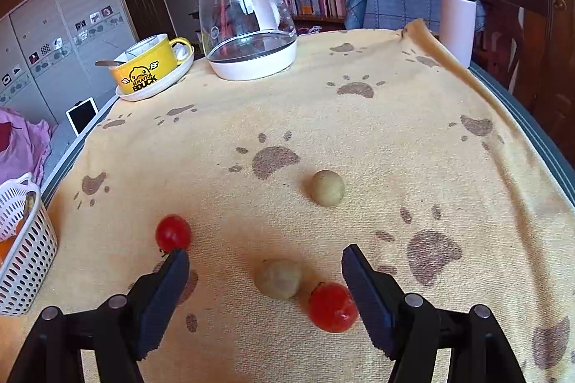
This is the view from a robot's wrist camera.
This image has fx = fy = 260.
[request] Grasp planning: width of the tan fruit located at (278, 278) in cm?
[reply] 2.9cm
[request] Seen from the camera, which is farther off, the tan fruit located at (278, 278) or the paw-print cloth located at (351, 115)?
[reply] The paw-print cloth
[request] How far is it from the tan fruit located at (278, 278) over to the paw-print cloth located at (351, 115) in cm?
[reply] 19.3cm
